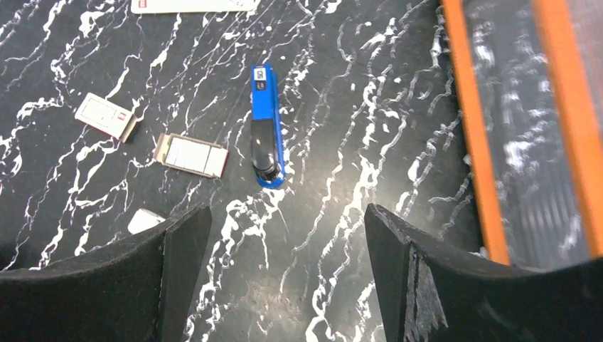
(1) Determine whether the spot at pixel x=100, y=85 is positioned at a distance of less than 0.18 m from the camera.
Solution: no
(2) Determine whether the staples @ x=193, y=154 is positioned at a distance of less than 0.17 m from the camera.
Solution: no
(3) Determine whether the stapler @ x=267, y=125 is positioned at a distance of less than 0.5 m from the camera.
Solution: yes
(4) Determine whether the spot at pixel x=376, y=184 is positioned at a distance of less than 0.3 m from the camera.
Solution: no
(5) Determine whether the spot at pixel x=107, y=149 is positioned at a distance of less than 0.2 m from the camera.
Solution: no
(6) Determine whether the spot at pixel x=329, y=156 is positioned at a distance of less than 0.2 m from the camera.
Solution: no
